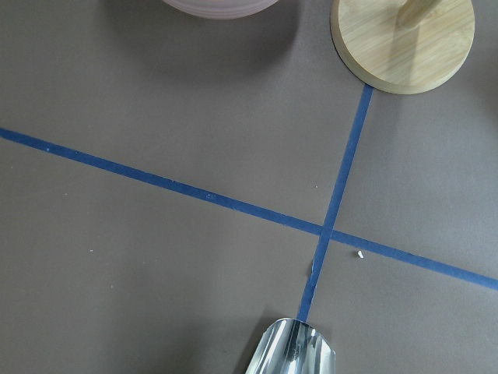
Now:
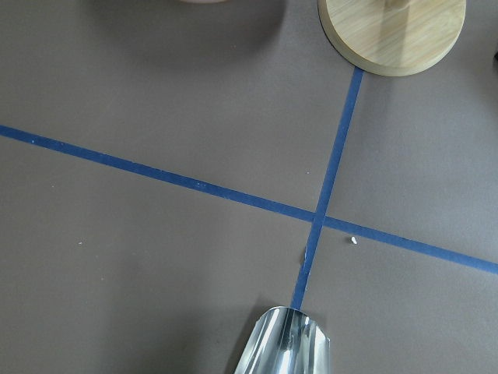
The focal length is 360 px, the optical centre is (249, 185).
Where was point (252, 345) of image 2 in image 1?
[259, 356]
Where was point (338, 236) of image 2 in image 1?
[344, 250]
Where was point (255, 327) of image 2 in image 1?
[262, 338]
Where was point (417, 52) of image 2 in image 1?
[426, 71]
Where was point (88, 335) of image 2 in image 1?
[96, 342]
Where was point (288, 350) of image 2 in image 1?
[294, 361]
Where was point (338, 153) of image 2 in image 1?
[347, 168]
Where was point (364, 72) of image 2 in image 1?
[374, 90]
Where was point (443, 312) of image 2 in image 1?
[446, 327]
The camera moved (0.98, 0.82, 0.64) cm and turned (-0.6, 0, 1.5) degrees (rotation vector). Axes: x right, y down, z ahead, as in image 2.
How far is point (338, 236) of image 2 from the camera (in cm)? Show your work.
Match in image 1: (344, 250)
Lens distortion: small
With the camera's turn undone = (344, 250) rotated by (0.6, 0, -1.5) degrees = (345, 244)
Shift in y = 244 - 236 = 8 px, too small to triangulate
Depth by eye ~ 35.2 cm
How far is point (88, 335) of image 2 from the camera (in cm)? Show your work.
Match in image 1: (96, 342)
Lens distortion: small
With the camera's turn undone = (96, 342) rotated by (0.6, 0, -1.5) degrees = (101, 341)
Shift in x = 101 - 88 = 13 px
Pixels from centre = 101 - 249 = -148 px
Depth = (focal length * move right - pixels from centre * move ahead) / shift = (360 * 0.98 - (-148) * 0.64) / 13 = (352.8 - (-94.72)) / 13 = 447.52 / 13 = 34.4 cm
